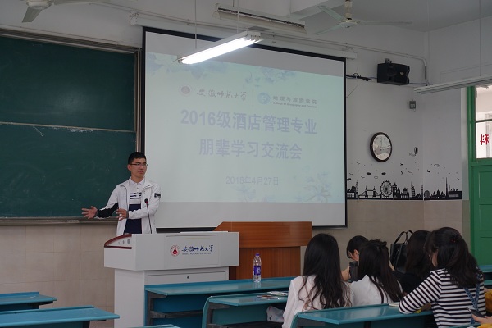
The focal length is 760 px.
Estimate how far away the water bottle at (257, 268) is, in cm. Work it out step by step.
Edge pixels: (257, 253), (256, 283)
Real span ≈ 24.1 cm
Span in pixels = √((257 − 256)² + (283 − 253)²) = 30 px
Depth = focal length × real span ÷ span in pixels = 760 × 24.1 ÷ 30 = 610.5 cm
